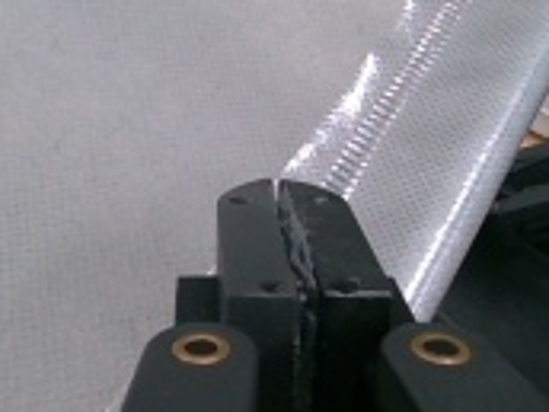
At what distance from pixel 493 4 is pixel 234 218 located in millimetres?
96

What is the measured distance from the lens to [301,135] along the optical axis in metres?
0.13

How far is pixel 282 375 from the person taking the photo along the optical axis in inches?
3.12

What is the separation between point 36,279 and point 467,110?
0.270 ft

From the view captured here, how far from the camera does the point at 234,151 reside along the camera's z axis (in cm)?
12.8

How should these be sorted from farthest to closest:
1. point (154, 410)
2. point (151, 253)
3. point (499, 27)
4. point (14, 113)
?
1. point (499, 27)
2. point (14, 113)
3. point (151, 253)
4. point (154, 410)

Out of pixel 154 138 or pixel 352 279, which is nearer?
pixel 352 279

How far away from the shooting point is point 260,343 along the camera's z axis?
0.259 ft

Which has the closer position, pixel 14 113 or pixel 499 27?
pixel 14 113

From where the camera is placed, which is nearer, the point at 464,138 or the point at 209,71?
the point at 464,138

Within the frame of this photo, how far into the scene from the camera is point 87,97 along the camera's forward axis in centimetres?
13.5

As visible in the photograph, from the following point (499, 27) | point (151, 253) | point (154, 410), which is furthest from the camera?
point (499, 27)

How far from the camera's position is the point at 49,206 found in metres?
0.12

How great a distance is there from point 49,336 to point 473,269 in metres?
0.25

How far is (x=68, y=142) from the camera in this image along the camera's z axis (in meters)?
0.13

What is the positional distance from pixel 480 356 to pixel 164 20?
10.3cm

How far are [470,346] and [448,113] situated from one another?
0.06 m

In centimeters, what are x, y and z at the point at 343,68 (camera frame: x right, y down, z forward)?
(1.4, -2.8, 14.7)

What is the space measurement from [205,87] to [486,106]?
0.06 meters

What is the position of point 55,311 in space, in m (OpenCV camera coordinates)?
(-0.032, 0.016, 0.099)

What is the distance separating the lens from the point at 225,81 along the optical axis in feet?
0.47

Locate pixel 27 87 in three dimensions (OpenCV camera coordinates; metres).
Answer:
(-0.049, -0.023, 0.133)

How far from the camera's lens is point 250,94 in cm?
14.4
